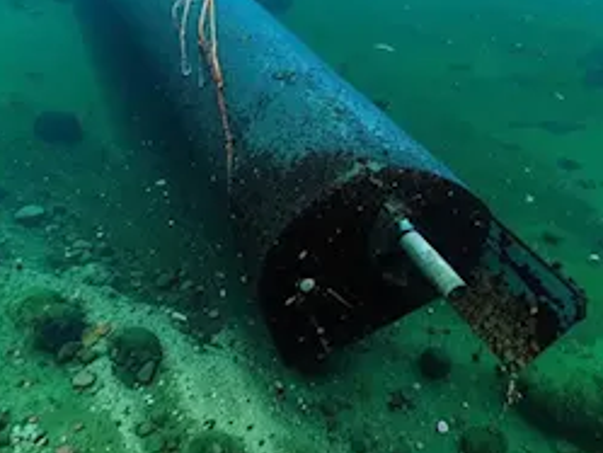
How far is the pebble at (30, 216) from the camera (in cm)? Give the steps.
Edges: (14, 214), (46, 214)
True span ≈ 24.1 cm
Span in the image = 46 − 14 = 32 px
Focal length ≈ 600 px
Depth = focal length × true span ÷ span in the image = 600 × 24.1 ÷ 32 = 451.9 cm
